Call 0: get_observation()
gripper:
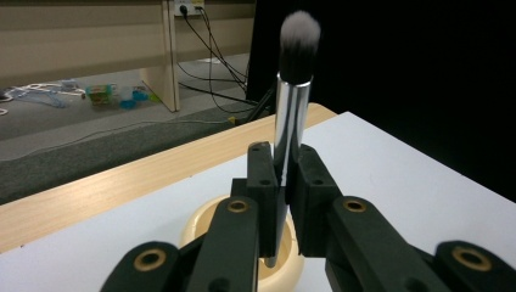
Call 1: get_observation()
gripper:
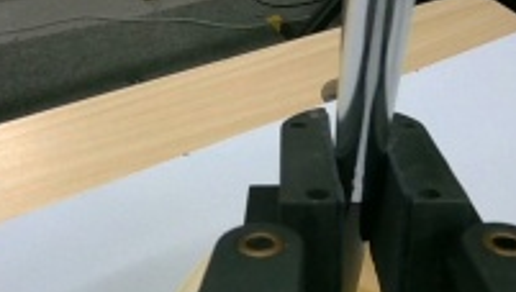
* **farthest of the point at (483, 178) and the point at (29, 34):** the point at (29, 34)
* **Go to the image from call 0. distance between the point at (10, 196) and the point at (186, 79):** 137.7 cm
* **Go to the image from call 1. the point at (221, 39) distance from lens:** 159.1 cm
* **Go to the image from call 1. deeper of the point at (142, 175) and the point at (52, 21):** the point at (52, 21)
